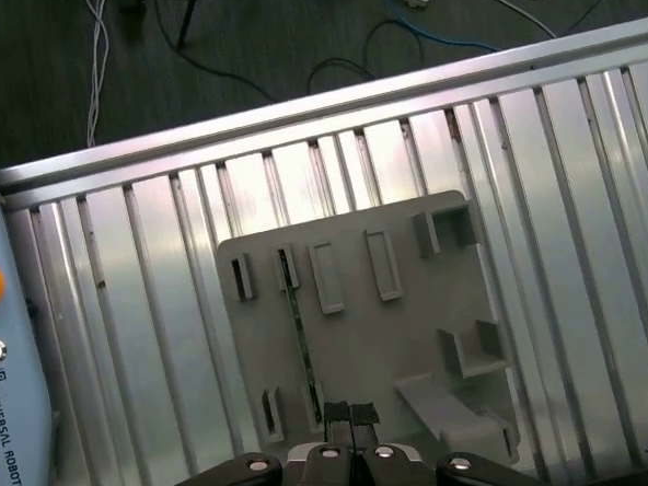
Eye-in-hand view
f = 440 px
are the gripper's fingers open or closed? the gripper looks closed, or very nearly so.
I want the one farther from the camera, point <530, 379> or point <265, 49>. point <265, 49>
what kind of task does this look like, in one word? assembly
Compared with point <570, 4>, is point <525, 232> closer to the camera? yes
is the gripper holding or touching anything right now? it doesn't look like it's holding anything between its fingers.
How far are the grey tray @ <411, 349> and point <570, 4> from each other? 1.372m
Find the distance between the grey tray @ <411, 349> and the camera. 0.348m
